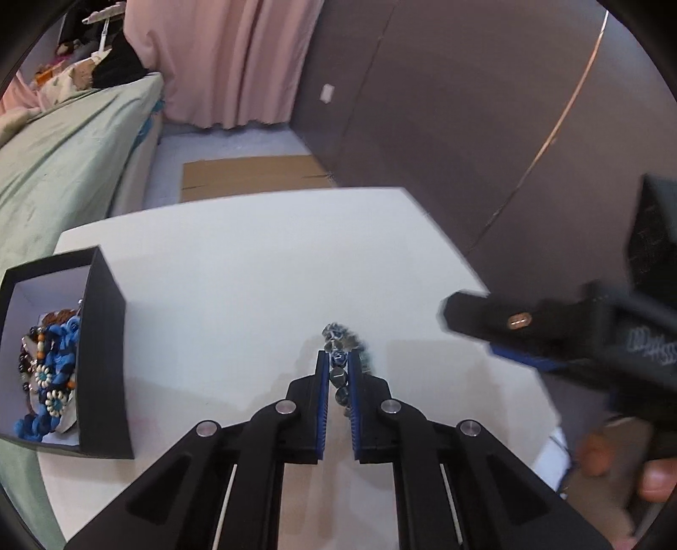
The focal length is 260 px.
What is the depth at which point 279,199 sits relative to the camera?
0.26 metres

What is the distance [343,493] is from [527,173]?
64.4cm

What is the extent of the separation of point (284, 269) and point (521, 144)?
589 millimetres

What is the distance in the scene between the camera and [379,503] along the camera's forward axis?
0.12 metres

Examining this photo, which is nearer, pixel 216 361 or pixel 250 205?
pixel 216 361

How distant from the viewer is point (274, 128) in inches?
55.43

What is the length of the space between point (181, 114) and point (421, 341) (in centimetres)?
164.5

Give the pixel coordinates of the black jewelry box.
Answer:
[103, 351]

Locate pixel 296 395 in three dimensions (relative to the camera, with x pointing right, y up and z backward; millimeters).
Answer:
(-14, -36, -84)

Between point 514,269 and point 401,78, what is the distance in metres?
0.70

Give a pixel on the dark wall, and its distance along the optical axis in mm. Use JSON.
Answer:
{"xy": [465, 105], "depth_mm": 496}

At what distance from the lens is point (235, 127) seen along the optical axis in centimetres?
130.6

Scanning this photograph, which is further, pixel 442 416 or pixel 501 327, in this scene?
pixel 442 416

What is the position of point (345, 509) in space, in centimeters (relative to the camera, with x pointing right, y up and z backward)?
(0.4, -12.9, -11.3)

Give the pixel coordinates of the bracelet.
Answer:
(338, 339)

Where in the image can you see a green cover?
(54, 169)

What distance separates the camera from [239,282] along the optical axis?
18.9cm

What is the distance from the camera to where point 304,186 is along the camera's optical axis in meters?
1.07

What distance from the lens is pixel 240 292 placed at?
184mm

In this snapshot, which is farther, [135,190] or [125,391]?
[135,190]

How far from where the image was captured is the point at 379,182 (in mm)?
879
